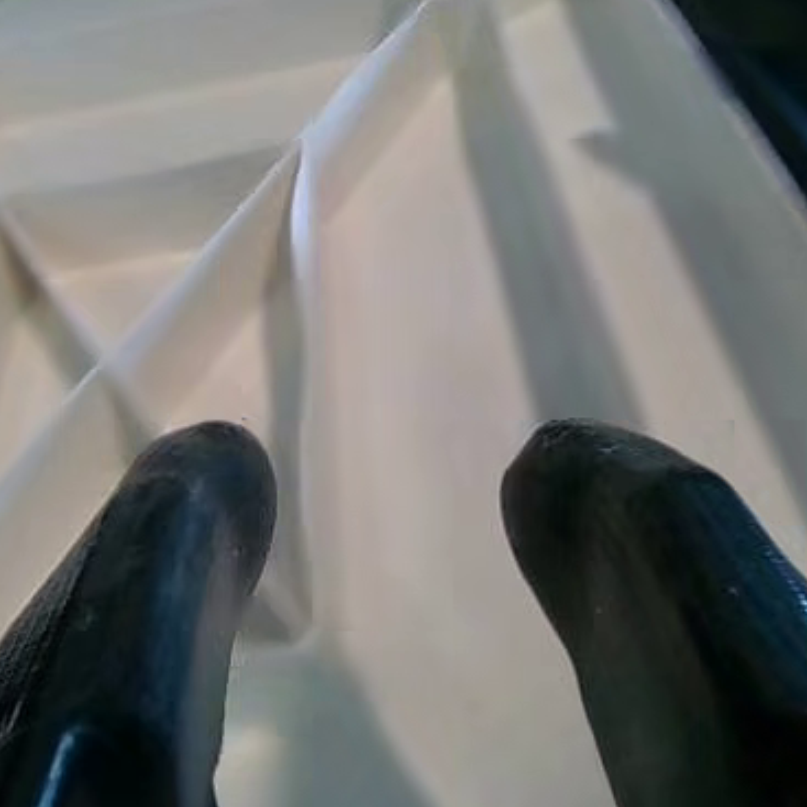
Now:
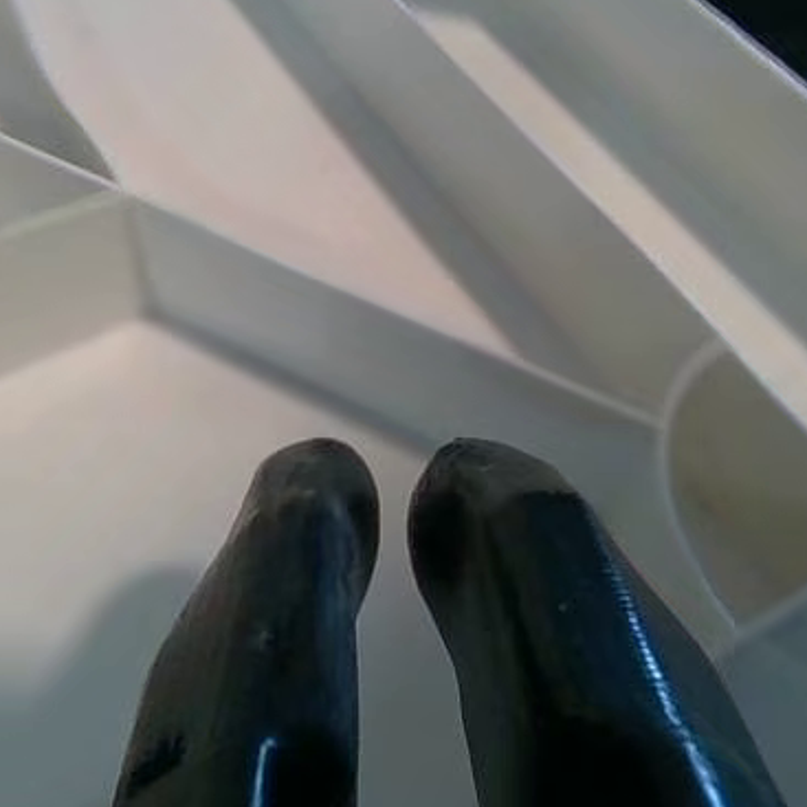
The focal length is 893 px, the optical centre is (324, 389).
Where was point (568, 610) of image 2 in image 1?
on the gripper
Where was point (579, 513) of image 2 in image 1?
on the gripper
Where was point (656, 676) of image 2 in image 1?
on the gripper
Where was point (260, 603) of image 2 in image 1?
on the gripper
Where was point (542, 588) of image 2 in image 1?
on the gripper
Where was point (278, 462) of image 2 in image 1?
on the gripper
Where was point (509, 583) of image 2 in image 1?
on the gripper
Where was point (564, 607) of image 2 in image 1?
on the gripper
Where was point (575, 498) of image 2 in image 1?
on the gripper
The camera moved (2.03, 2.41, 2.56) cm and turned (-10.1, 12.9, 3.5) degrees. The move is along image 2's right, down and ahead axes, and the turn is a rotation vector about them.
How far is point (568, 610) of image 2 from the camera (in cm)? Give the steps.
Same point in image 1: it moves with the camera, so can't triangulate
Estimated depth ~ 6.5 cm
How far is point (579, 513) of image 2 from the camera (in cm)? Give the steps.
Same point in image 1: it moves with the camera, so can't triangulate
Estimated depth ~ 7.6 cm
